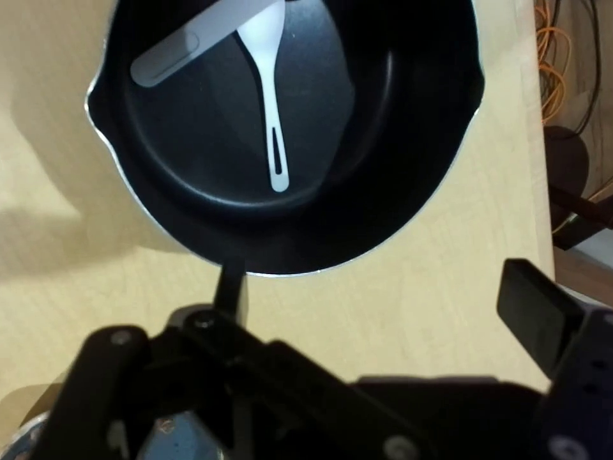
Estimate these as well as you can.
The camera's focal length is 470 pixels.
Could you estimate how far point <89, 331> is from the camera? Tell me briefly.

About 0.341 m.

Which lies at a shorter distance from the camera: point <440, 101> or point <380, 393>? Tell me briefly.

Point <380, 393> sits closer.

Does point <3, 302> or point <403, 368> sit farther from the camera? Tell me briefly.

Point <403, 368> lies farther out.

